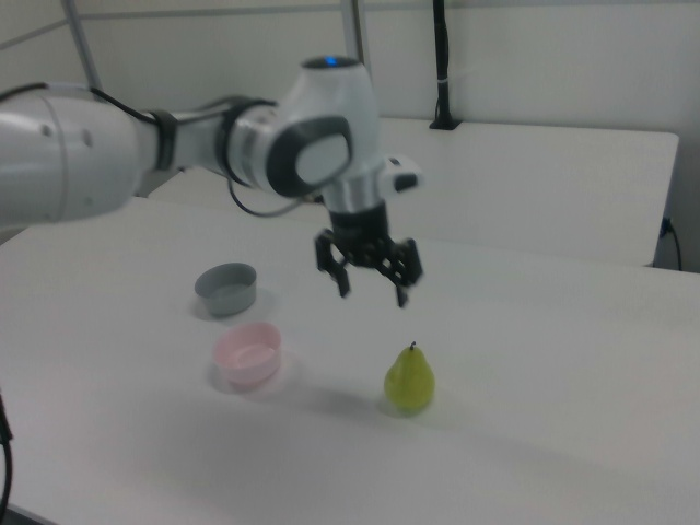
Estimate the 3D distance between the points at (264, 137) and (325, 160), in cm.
7.1
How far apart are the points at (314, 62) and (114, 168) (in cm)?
26.8
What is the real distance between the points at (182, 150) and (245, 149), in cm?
7.8
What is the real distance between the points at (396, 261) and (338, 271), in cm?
8.6
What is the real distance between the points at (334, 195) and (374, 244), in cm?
9.9
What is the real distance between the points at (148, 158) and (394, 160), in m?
0.30
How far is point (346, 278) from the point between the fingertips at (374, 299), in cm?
5.1
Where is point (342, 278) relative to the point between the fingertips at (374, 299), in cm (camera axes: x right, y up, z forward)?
-4.5, 2.9, 0.0
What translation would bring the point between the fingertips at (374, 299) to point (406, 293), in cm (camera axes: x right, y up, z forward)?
4.1, 1.0, -4.5
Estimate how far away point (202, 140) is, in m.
0.76
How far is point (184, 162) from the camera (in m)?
0.75
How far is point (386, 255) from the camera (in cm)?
86.5
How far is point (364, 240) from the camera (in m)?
0.84
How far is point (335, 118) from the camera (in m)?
0.72
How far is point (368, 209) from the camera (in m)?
0.83
